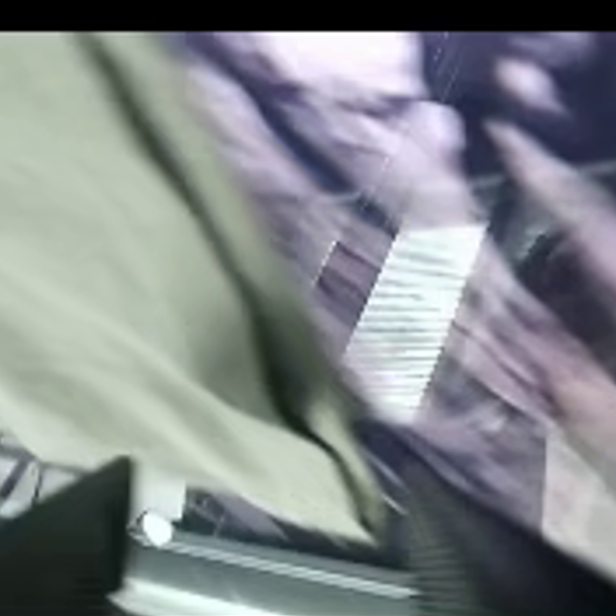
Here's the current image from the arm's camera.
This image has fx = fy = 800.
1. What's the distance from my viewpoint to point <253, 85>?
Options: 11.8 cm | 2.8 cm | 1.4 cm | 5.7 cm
11.8 cm
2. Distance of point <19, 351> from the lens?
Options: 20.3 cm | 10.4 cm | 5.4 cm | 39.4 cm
20.3 cm
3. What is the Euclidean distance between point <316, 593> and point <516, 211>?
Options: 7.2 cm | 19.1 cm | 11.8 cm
19.1 cm
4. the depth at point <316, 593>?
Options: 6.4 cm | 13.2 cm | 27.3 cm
27.3 cm
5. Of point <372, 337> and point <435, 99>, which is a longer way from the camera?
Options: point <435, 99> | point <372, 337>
point <372, 337>
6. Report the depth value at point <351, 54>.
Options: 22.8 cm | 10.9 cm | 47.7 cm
10.9 cm
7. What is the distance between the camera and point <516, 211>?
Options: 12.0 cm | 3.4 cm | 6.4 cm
12.0 cm
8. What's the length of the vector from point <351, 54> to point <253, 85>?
1.6 cm
